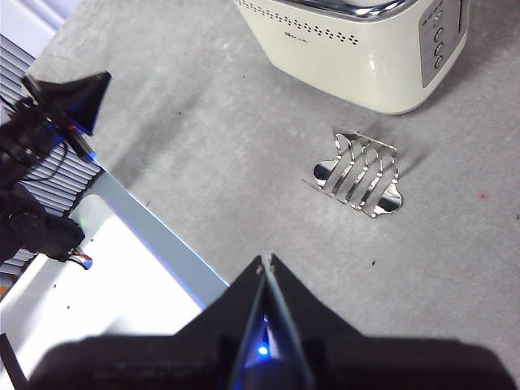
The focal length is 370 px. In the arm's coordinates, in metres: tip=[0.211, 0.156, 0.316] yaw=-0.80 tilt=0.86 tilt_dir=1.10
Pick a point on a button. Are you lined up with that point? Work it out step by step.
Button: pixel (437, 36)
Spot straight below the gripper: (366, 337)
Gap right in the picture ~ 0.105 m
Gap up in the picture ~ 0.255 m
Picture right, in the arm's axes = (cos(yaw), sin(yaw)) = (cos(-0.80), sin(-0.80)) = (0.697, -0.717)
Picture up, in the arm's axes = (-sin(yaw), cos(yaw)) = (0.717, 0.697)
Move = gap right * picture right + gap up * picture up = 0.105 * (0.697, -0.717) + 0.255 * (0.717, 0.697) = (0.256, 0.102) m
Target = tip + move = (0.211, 0.156) + (0.256, 0.102) = (0.467, 0.258) m
Distance to move = sqrt(0.256**2 + 0.102**2) = 0.276 m
Lined up (within 0.02 m)? 0.276 >= 0.02, so no
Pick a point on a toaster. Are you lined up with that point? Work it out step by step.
Toaster: pixel (379, 54)
Spot straight below the gripper: (366, 337)
Gap right in the picture ~ 0.052 m
Gap up in the picture ~ 0.233 m
Picture right, in the arm's axes = (cos(yaw), sin(yaw)) = (cos(-0.80), sin(-0.80)) = (0.697, -0.717)
Picture up, in the arm's axes = (-sin(yaw), cos(yaw)) = (0.717, 0.697)
Move = gap right * picture right + gap up * picture up = 0.052 * (0.697, -0.717) + 0.233 * (0.717, 0.697) = (0.203, 0.125) m
Target = tip + move = (0.211, 0.156) + (0.203, 0.125) = (0.414, 0.281) m
Distance to move = sqrt(0.203**2 + 0.125**2) = 0.238 m
Lined up (within 0.02 m)? 0.238 >= 0.02, so no
